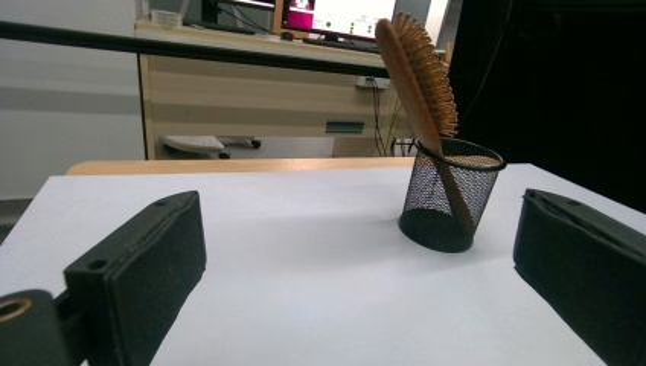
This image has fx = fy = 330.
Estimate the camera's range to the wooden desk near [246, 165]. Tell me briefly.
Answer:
51.8cm.
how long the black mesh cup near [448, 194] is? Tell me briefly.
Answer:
12.8cm or so.
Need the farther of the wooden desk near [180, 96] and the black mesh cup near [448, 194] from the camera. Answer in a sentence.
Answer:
The wooden desk, it's more distant.
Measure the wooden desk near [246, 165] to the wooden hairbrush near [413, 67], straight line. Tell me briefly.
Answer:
Just about 31.8cm.
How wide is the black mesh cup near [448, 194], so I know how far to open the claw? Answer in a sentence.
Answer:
My estimate is 7.5cm.
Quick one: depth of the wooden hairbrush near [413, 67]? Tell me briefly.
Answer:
Estimated at 27.9cm.
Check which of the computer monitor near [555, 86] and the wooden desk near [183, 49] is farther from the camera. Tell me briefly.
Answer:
Farther: the computer monitor
